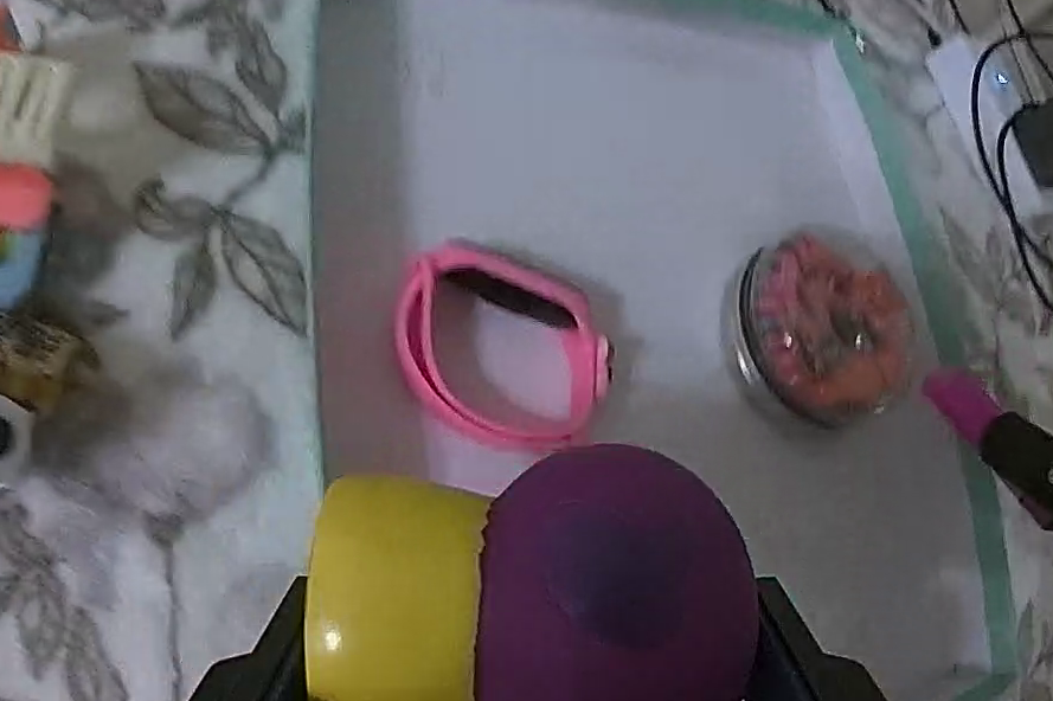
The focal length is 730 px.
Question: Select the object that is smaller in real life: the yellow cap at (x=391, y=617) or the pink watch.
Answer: the yellow cap

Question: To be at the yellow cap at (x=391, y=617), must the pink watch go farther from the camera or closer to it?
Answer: closer

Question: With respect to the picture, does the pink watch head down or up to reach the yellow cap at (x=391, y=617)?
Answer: down

